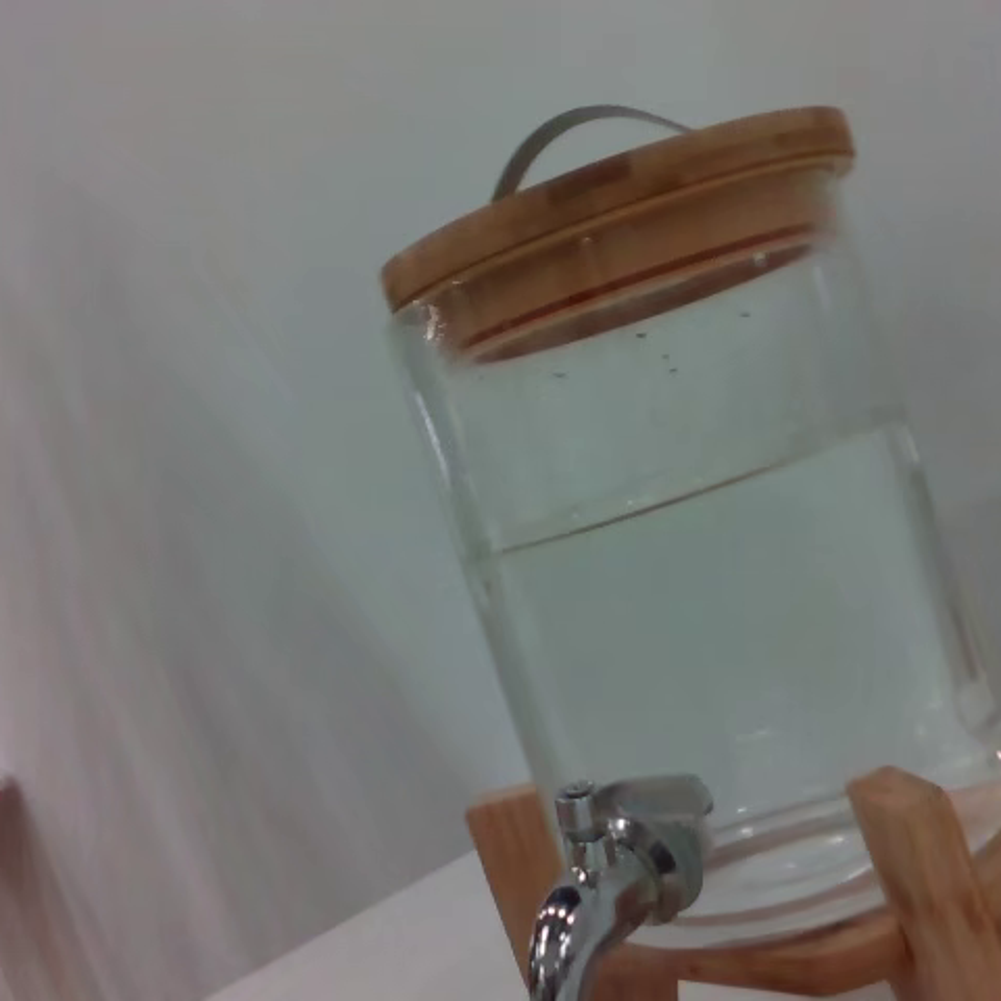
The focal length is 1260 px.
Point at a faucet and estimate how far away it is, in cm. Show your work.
Pixel: (607, 870)
Edges: (564, 881), (696, 898)
Span in pixels = sqrt((696 - 564)^2 + (898 - 881)^2) = 133 px
Physical span: about 3.7 cm
Distance = focal length * physical span / span in pixels = 1260 * 3.7 / 133 = 35.1 cm
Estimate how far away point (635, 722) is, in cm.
35.7
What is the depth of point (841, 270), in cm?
35.4
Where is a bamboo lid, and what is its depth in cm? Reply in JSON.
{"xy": [620, 211], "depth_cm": 31.9}
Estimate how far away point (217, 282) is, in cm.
87.6
